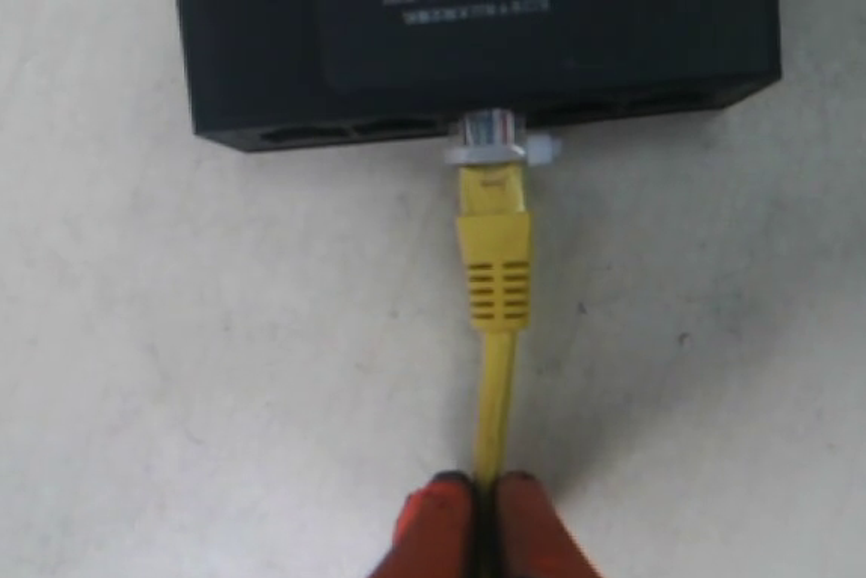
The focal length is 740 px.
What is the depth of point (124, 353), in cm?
13.0
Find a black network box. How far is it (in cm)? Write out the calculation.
Pixel: (287, 74)
Endpoints: (187, 75), (779, 75)
Size in the image = 779 - 187 = 592 px
Real size ~ 7.7 cm
Depth = focal length * real size / size in the image = 740 * 7.7 / 592 = 9.6 cm
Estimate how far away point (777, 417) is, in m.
0.131
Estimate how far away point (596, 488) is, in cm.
13.2
